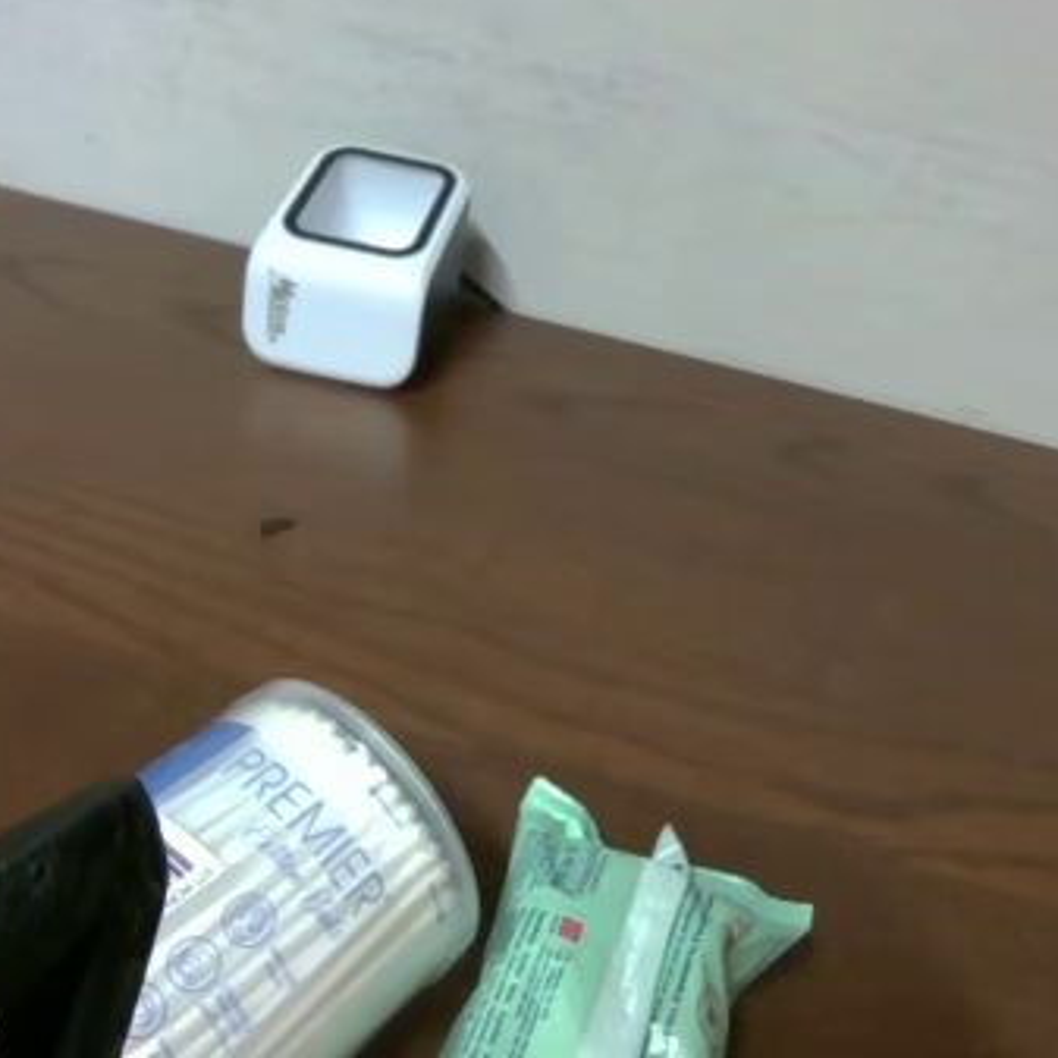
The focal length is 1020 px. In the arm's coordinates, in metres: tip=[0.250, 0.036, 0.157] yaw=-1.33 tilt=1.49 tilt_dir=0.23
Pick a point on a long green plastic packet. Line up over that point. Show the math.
Long green plastic packet: pixel (632, 943)
Going straight down, the gripper lands: below the image
Error right in the image ≈ 0.016 m
Error up in the image ≈ 0.091 m
Image right, in the arm's axes = (cos(yaw), sin(yaw)) = (cos(-1.33), sin(-1.33)) = (0.238, -0.971)
Image up, in the arm's axes = (-sin(yaw), cos(yaw)) = (0.971, 0.238)
Move = error right × image right + error up × image up = 0.016 × (0.238, -0.971) + 0.091 × (0.971, 0.238) = (0.092, 0.006) m
Target = tip + move = (0.250, 0.036) + (0.092, 0.006) = (0.342, 0.042) m
Length of the move = √(0.092² + 0.006²) = 0.092 m
Lined up before the move (within 0.02 m)? 0.092 ≥ 0.02, so no
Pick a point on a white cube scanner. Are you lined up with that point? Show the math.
White cube scanner: pixel (353, 274)
Going straight down, the gripper lands: below the image
Error right in the image ≈ -0.131 m
Error up in the image ≈ 0.405 m
Image right, in the arm's axes = (cos(yaw), sin(yaw)) = (cos(-1.33), sin(-1.33)) = (0.238, -0.971)
Image up, in the arm's axes = (-sin(yaw), cos(yaw)) = (0.971, 0.238)
Move = error right × image right + error up × image up = -0.131 × (0.238, -0.971) + 0.405 × (0.971, 0.238) = (0.362, 0.224) m
Target = tip + move = (0.250, 0.036) + (0.362, 0.224) = (0.612, 0.260) m
Length of the move = √(0.362² + 0.224²) = 0.426 m
Lined up (within 0.02 m)? 0.426 ≥ 0.02, so no
